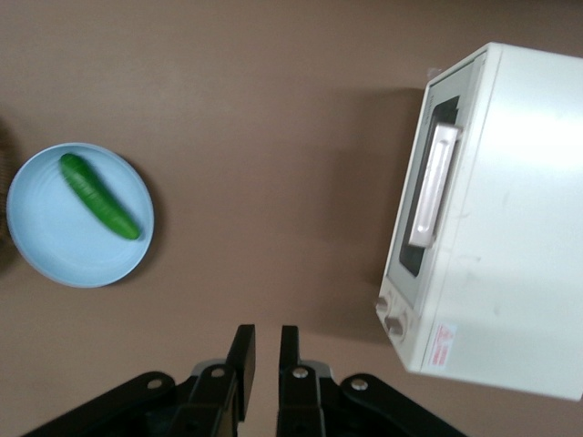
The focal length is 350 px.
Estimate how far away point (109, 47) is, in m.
0.53
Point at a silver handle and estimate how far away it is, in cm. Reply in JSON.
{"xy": [446, 132], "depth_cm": 36.8}
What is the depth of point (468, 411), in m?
0.63
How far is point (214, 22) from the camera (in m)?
0.53
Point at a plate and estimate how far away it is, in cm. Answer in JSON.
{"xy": [57, 234], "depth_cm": 56.7}
